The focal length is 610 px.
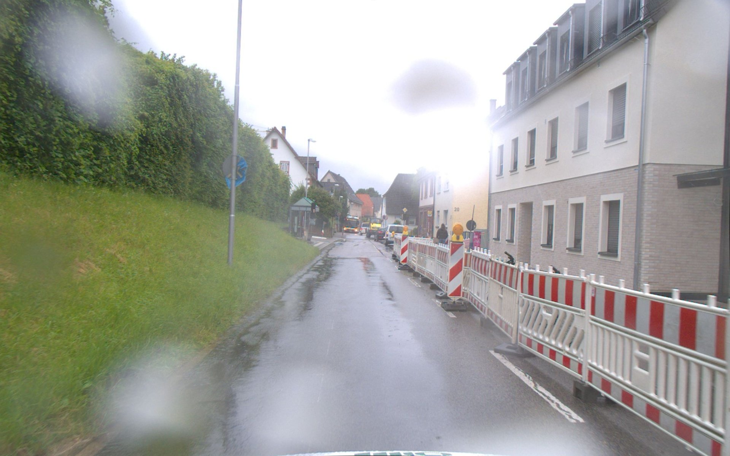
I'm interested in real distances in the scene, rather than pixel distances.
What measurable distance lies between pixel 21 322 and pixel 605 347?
5301 millimetres

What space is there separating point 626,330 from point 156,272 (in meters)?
7.54

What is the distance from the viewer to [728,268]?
46.4 ft

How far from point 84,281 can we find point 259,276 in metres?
6.28

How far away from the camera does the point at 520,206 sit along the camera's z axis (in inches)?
986

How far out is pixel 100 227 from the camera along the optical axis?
1016 cm

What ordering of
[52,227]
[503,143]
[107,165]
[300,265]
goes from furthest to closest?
[503,143] → [300,265] → [107,165] → [52,227]

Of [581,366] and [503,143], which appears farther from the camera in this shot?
[503,143]

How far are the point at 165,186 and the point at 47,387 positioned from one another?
14.8 meters

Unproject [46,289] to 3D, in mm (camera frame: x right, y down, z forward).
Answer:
(-3320, 636, 6293)

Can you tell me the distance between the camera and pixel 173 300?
8802 mm

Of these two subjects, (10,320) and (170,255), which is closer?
(10,320)

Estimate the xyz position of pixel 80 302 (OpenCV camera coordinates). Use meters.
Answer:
(-3.17, 0.81, 6.69)

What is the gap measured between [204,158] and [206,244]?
750 centimetres

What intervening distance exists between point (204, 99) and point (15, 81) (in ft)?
34.8

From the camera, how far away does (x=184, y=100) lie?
18.5 metres

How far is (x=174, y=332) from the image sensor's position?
7.22 meters

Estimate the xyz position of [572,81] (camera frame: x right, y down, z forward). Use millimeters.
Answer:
(6474, -4371, 19734)

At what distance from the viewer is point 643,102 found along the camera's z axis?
14758 millimetres

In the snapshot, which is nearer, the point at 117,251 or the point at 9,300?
the point at 9,300

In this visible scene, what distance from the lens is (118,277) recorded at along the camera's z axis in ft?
27.9

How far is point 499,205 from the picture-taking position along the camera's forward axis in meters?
28.9

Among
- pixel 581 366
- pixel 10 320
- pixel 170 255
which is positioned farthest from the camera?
pixel 170 255
